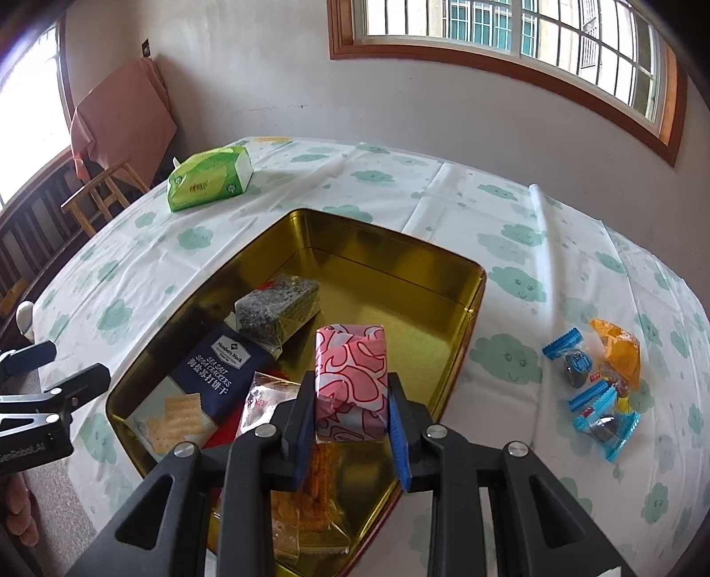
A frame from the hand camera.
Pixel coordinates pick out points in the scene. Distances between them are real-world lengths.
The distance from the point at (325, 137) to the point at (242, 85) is 674 mm.
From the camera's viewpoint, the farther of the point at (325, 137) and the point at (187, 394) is the point at (325, 137).
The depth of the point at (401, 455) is 75 mm.
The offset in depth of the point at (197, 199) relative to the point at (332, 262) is 97 mm.
